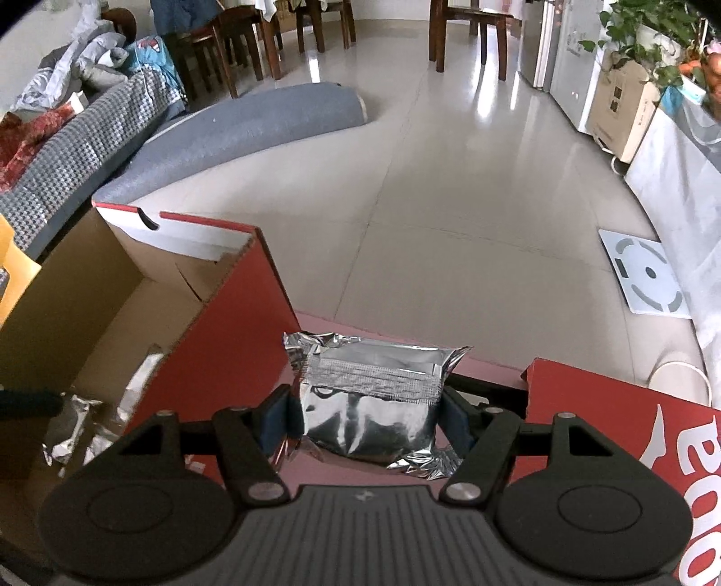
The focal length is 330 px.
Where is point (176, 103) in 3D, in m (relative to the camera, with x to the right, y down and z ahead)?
(-0.857, -0.965, 1.144)

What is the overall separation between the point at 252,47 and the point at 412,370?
82.72 inches

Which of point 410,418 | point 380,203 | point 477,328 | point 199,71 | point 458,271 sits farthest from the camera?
point 199,71

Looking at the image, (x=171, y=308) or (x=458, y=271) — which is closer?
(x=171, y=308)

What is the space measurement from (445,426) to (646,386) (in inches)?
25.37

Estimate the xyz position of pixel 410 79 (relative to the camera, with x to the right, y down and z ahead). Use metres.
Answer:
(0.239, -1.164, 1.370)

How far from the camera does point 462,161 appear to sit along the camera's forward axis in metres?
0.89

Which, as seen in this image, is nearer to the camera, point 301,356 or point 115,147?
point 301,356

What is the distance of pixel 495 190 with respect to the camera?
0.80 meters

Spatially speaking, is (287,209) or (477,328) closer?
(477,328)

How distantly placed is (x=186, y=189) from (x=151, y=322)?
800mm

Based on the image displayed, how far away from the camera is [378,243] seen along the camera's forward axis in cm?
71.0

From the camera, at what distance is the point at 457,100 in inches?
46.87

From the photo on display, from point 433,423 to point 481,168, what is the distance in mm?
936

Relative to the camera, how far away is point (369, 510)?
51 millimetres

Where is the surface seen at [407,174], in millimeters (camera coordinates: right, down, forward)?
(123, -376, 856)

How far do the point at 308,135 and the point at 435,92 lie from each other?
69.8 cm

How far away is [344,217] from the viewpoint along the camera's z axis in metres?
0.77

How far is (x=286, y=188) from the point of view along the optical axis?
85.0cm

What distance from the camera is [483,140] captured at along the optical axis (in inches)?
38.26

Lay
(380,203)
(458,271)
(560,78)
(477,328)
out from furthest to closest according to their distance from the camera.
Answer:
(560,78) > (380,203) > (458,271) > (477,328)

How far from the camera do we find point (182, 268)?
26.8 cm

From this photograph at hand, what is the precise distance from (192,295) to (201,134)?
1.00 meters
